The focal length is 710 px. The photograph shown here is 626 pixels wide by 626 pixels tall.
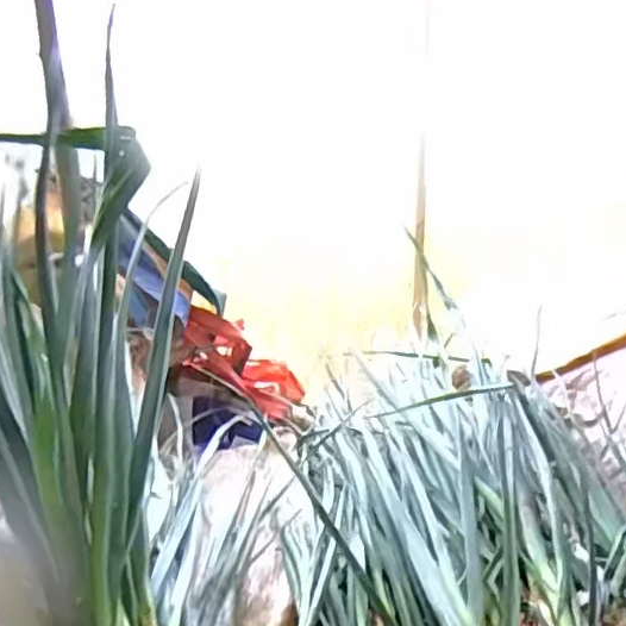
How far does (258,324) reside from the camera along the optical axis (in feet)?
3.281

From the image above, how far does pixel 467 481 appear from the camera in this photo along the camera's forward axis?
0.561 m

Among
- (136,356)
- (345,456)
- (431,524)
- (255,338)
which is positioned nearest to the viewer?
(431,524)

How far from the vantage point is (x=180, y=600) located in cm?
41.4

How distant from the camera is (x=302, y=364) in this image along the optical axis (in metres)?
1.009

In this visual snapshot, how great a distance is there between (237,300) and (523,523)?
0.563 m

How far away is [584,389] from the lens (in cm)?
67.2

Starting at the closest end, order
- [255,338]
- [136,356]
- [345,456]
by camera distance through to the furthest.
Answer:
1. [345,456]
2. [136,356]
3. [255,338]

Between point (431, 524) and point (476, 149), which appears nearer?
point (431, 524)

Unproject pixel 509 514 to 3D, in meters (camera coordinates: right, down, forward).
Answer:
(0.146, 0.149, 0.525)

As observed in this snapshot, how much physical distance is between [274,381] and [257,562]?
432mm

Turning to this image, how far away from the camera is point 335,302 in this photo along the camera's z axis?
1008 mm

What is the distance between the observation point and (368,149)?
3.227 feet

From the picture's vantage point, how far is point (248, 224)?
3.201ft

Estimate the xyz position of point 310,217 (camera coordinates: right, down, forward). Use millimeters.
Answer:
(-4, -133, 990)

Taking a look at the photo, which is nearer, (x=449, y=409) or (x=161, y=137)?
(x=449, y=409)

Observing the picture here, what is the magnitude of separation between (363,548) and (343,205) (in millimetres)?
547

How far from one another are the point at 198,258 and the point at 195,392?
17.9 centimetres

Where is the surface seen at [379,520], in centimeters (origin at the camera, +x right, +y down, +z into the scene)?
(5.4, 16.9, 57.5)

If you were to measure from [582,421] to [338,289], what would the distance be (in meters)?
0.437

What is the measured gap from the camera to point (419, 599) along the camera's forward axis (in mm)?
508

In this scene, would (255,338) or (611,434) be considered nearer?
(611,434)

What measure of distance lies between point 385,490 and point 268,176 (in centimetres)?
50.7
